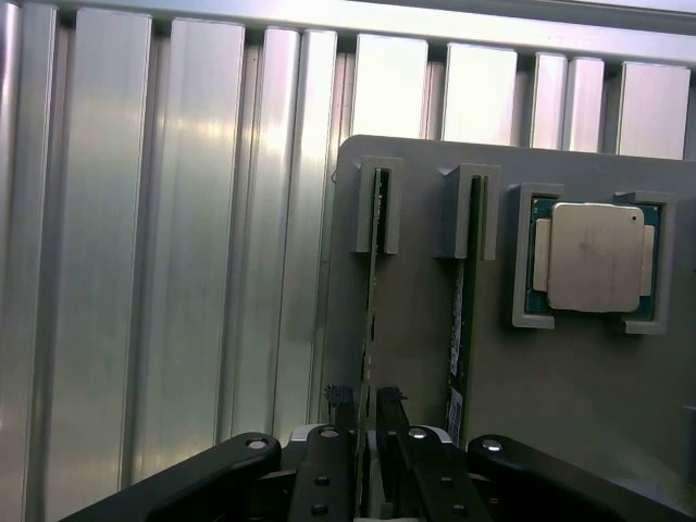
Query: Estimate the camera's range to the silver processor chip at (593, 257).
(a) 16.8 centimetres
(b) 23.9 centimetres
(c) 11.9 centimetres
Result: a
Query: What's the camera depth reading for the ram at (370, 314)?
(a) 8.9 centimetres
(b) 16.0 centimetres
Result: b
Query: Can you tell if the point at (580, 195) is closer to the camera than the point at (340, 444)?
(a) Yes
(b) No
Result: b
Query: How far is the grey holder at (419, 326) from where the picture was taken?
(a) 10.0 centimetres
(b) 5.6 centimetres
(c) 18.0 centimetres
Result: c
Query: I want to know how far the point at (516, 40) is from the camera.
(a) 10.4 centimetres
(b) 18.8 centimetres
Result: b
Query: what is distance of the point at (41, 145) to the camera
(a) 17.9 centimetres
(b) 52.1 centimetres
(c) 30.5 centimetres
(d) 10.5 centimetres
Result: a
Query: what is distance of the point at (227, 89) to the camera
(a) 18.3 centimetres
(b) 177.7 centimetres
(c) 83.3 centimetres
(d) 39.0 centimetres
Result: a
